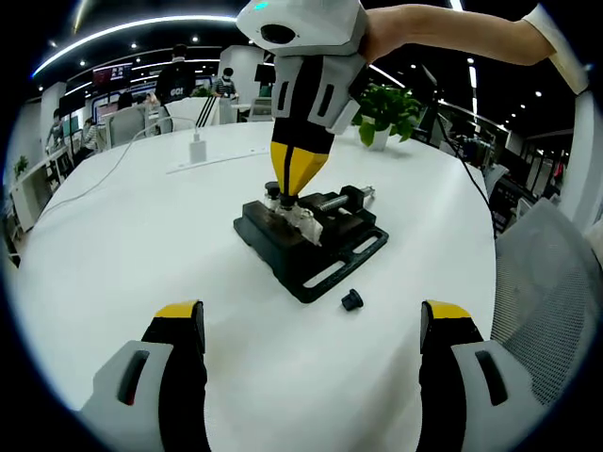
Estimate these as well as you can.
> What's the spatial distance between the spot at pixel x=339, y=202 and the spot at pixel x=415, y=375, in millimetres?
204
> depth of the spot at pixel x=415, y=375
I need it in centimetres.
10.5
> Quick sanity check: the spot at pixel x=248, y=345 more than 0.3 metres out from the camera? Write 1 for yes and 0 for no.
0
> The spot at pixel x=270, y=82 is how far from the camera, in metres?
3.123
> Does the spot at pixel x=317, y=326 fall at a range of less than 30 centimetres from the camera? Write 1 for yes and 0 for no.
1
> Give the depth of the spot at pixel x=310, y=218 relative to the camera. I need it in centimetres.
18.1
